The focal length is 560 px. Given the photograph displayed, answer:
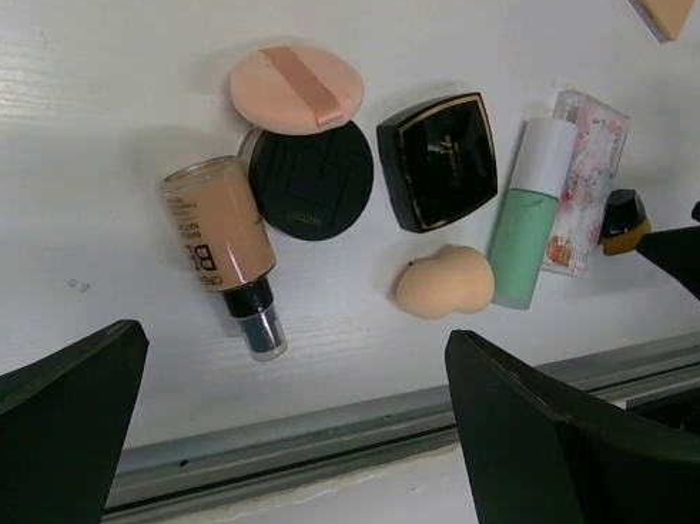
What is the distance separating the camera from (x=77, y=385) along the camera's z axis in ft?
0.351

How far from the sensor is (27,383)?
95 millimetres

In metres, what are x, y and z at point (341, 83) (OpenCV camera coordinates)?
(-0.004, -0.078, 0.245)

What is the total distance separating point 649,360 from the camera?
50.3 centimetres

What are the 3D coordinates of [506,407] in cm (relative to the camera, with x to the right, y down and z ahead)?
(2.9, 2.7, 10.5)

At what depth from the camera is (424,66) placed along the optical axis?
311 millimetres

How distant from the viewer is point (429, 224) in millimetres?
312

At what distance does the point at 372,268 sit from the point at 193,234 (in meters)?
0.118

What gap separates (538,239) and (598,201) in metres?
0.077

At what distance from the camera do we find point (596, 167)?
1.266 ft

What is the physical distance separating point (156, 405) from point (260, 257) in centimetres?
9.3

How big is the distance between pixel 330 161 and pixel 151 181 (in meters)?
0.081

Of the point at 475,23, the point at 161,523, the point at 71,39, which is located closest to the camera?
the point at 71,39

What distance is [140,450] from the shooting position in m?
0.270

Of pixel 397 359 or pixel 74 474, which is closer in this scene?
pixel 74 474

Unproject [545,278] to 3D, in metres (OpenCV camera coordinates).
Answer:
(0.136, 0.012, 0.401)

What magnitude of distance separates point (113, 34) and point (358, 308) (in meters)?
0.183

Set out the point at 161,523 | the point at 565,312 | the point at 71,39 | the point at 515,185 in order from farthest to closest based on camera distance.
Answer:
1. the point at 565,312
2. the point at 515,185
3. the point at 161,523
4. the point at 71,39

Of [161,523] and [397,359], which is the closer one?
[161,523]

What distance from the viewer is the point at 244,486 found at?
0.995 ft

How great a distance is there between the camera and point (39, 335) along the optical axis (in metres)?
0.231

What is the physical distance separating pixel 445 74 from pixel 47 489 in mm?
289
